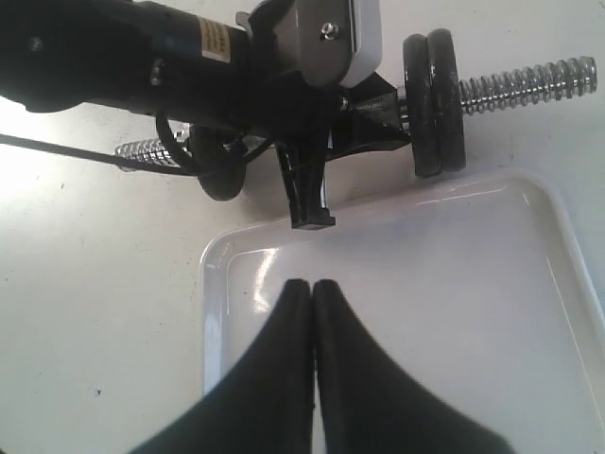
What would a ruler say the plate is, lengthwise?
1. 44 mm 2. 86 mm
2
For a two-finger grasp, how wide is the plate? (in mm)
14 mm
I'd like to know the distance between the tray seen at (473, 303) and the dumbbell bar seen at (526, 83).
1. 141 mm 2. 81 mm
1
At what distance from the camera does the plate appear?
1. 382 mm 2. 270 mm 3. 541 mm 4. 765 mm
2
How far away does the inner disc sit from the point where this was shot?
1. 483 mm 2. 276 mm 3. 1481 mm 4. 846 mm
2
